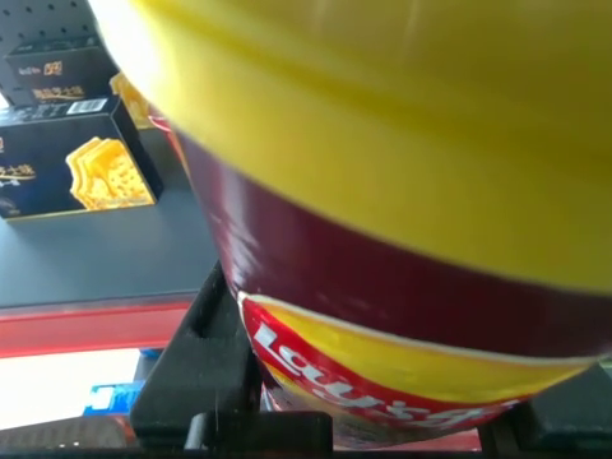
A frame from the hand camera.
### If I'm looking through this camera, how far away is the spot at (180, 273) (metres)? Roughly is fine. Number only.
0.36

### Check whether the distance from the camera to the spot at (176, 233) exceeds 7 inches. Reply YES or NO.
YES

